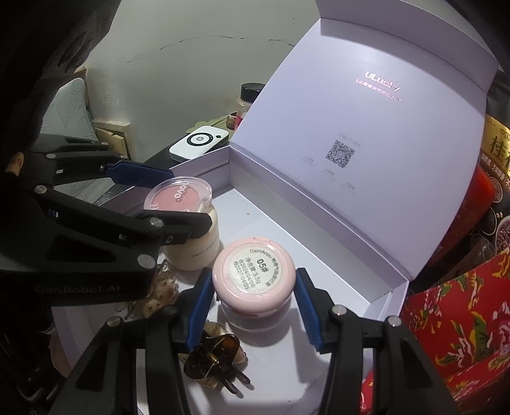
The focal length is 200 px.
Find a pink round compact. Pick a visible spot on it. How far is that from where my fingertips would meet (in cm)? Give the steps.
Where the fingertips would meet: at (254, 275), depth ≈ 12.9 cm
Pink round compact: at (254, 273), depth ≈ 10.7 cm
Forward = object depth − fingertip depth = 10.7 − 12.9 = -2.2 cm
Right of the fingertips ≈ -0.1 cm
Down from the fingertips ≈ -0.8 cm
Total distance = √(forward² + right² + down²) = √((-2.2)² + (-0.1)² + (-0.8)²) = 2.3 cm
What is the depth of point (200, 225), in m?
0.126
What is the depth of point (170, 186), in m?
0.145
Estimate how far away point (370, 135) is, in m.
0.127
